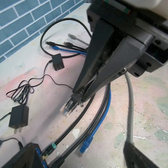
how far left or right do the fingers have to go to be in line with the switch located at [38, 158]
(Unit: cm)
7.4 centimeters left
How far is it, along the gripper's heading, from the fingertips to the switch located at [38, 158]? (Unit: cm)
approx. 4.7 centimeters
As the gripper's camera sees it, which way, up or down, to aim at the switch located at [38, 158]?
down
